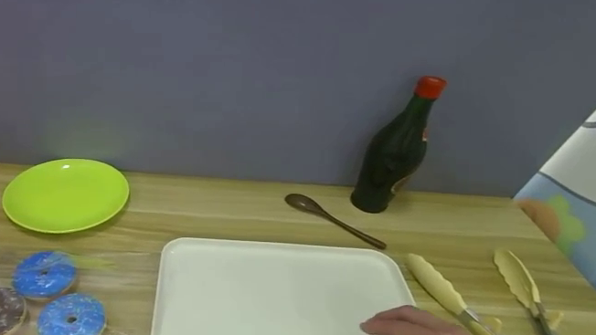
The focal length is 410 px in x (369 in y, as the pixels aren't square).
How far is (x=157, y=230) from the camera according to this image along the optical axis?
52.5cm

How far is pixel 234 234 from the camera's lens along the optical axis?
0.553 meters

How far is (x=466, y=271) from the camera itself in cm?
60.8

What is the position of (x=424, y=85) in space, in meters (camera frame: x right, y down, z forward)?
(0.150, -0.111, 0.570)

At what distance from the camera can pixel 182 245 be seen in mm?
505

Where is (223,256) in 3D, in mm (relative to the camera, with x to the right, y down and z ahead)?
(-91, 124, 505)

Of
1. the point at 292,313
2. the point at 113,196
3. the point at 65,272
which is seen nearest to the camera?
the point at 65,272

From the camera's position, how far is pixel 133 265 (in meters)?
0.466

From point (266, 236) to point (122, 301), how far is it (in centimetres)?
21.5

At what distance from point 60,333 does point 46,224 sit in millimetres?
185

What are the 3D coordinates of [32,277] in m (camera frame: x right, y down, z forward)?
(-0.288, 0.134, 0.396)

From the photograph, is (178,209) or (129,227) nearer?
(129,227)

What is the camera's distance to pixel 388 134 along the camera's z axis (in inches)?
24.18

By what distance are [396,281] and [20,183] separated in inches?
20.24

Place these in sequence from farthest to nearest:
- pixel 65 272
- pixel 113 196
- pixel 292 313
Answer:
1. pixel 113 196
2. pixel 292 313
3. pixel 65 272

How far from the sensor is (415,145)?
60.9cm

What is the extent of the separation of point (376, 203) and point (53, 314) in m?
0.482

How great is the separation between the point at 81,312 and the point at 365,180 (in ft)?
1.449

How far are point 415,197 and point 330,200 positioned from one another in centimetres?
15.0

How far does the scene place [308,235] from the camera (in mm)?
589

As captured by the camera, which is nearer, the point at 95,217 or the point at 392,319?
the point at 392,319

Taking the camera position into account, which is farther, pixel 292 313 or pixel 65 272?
pixel 292 313

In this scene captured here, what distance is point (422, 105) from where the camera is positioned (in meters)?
0.585
